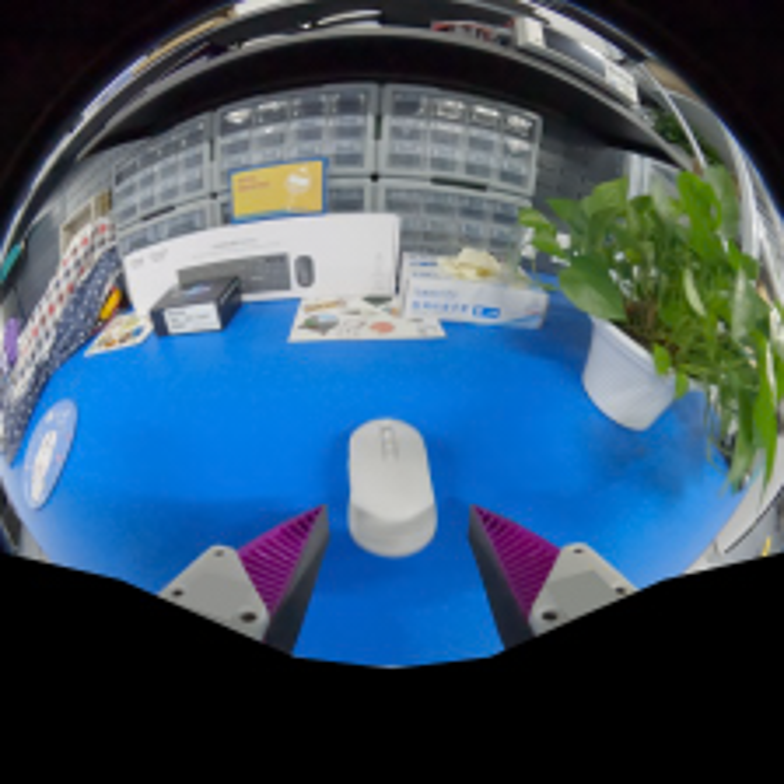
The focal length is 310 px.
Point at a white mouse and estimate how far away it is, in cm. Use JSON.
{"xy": [390, 505], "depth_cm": 19.3}
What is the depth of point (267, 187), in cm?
34.4
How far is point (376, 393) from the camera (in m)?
0.316
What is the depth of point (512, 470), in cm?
25.1
